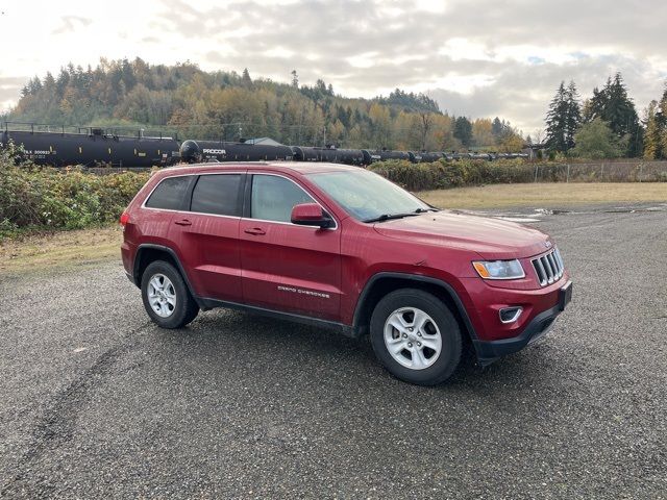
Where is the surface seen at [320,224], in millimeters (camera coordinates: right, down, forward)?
(-115, -226, 4527)

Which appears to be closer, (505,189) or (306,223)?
(306,223)

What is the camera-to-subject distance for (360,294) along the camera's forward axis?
14.3 ft

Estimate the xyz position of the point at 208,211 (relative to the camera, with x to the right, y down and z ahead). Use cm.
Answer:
(-133, -41, 545)

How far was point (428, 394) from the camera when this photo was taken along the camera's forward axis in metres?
4.14

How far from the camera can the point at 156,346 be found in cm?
538

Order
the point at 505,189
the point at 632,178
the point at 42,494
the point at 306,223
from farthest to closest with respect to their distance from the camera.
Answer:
the point at 632,178
the point at 505,189
the point at 306,223
the point at 42,494

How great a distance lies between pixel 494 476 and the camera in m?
3.10

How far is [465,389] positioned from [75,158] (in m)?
27.1

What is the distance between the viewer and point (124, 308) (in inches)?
269

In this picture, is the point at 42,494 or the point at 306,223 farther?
the point at 306,223

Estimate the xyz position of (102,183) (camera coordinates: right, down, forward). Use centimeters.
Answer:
(-715, -205, 1583)

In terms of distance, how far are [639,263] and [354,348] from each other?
686 centimetres

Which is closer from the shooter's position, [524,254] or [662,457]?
[662,457]

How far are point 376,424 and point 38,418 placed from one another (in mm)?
2560

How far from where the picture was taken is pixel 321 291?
180 inches

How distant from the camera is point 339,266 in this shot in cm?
447

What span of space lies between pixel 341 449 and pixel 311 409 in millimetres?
582

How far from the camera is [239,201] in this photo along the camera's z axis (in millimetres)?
5254

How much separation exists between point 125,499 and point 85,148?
2766cm

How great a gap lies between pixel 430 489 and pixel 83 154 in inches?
1108

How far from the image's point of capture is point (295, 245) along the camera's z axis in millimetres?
4691

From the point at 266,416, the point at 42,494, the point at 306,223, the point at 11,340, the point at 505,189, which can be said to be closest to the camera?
the point at 42,494
